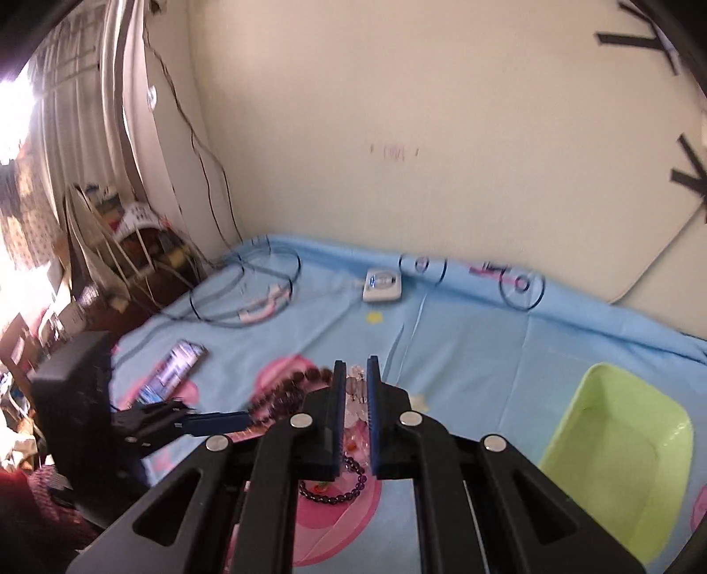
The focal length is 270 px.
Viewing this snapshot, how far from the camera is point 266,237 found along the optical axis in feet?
2.162

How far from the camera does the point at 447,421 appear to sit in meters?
0.237

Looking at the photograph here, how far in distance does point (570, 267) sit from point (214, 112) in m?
0.829

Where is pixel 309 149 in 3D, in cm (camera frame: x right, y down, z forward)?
(-8.5, -28.1, 44.5)

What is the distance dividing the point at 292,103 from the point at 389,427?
0.533 meters

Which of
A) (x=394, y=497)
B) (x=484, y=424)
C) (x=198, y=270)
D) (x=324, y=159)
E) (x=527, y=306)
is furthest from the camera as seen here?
(x=198, y=270)

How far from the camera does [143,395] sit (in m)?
0.304

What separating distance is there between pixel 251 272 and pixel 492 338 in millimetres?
498

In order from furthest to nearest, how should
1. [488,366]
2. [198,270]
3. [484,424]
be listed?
[198,270], [488,366], [484,424]

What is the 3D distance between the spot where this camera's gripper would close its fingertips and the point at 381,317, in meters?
0.258

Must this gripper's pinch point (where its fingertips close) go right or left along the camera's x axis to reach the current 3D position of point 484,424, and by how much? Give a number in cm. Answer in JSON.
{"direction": "right", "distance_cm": 12.5}

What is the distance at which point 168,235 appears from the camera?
65.0 cm

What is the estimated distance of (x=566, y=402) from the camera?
0.687 feet

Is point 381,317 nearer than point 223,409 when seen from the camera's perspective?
No

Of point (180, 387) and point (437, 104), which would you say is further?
point (180, 387)

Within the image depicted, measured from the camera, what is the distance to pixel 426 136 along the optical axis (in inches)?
12.62

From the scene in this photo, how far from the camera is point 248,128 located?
0.489 m

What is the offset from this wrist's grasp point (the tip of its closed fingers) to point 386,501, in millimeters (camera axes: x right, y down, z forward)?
(26, 135, 54)

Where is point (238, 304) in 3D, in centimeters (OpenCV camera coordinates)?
(-22.0, 0.9, 47.9)

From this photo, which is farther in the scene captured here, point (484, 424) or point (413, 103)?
point (413, 103)

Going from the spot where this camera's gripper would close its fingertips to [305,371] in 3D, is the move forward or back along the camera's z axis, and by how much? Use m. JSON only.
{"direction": "forward", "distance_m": 0.184}

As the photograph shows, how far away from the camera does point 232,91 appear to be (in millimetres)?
441

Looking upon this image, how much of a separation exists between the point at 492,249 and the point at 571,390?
0.229m

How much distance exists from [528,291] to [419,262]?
174 mm

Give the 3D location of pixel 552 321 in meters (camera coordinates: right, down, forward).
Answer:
(0.275, 0.030, 0.304)

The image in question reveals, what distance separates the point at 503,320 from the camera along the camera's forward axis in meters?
0.328

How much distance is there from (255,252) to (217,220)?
0.602 ft
